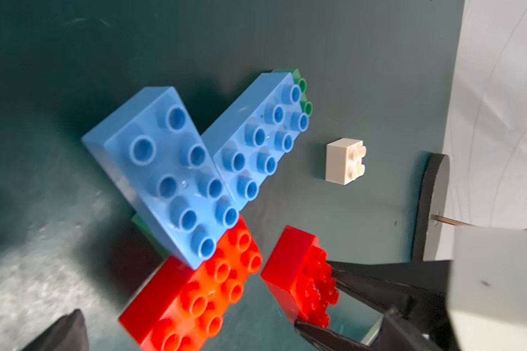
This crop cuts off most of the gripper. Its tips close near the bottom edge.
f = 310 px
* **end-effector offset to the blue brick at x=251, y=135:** 0.3 in right / 1.5 in up / 2.6 in forward
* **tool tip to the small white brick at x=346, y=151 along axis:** 6.7 in
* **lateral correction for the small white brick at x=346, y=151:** Right
